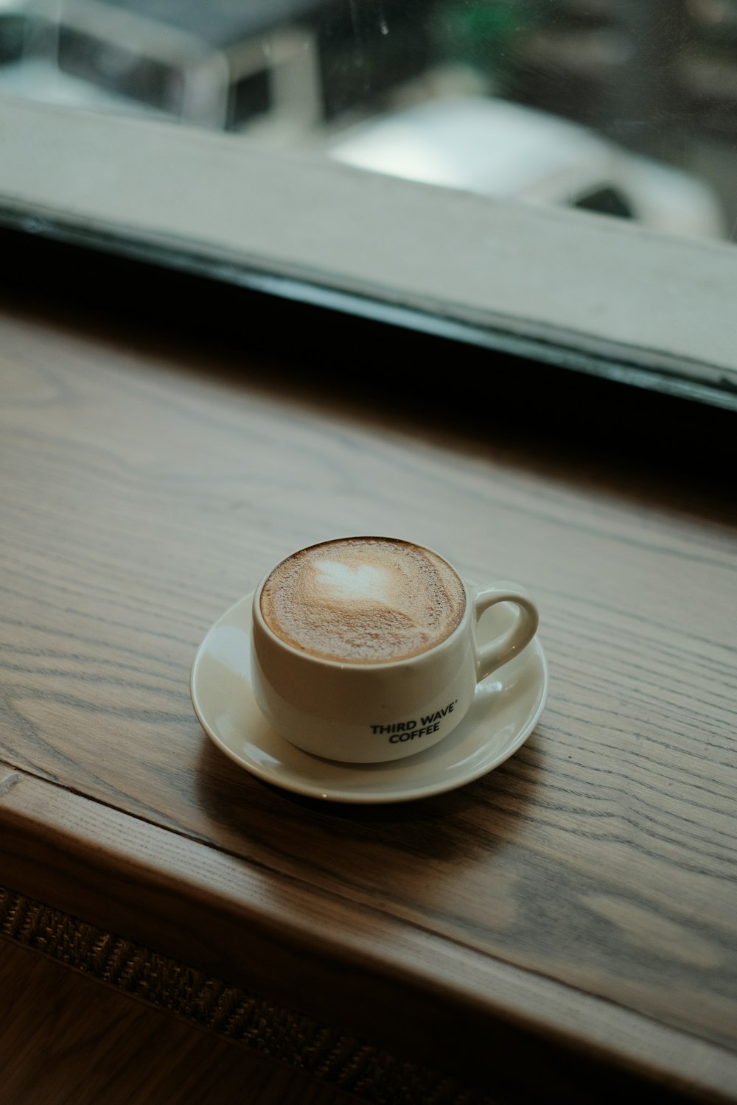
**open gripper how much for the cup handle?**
0.026 m, roughly.

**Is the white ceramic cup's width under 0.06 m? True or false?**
false

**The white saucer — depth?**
Roughly 0.576 m from the viewpoint.

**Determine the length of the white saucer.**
I'd put the white saucer at 0.138 m.

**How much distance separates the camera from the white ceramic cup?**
It's 0.554 m away.

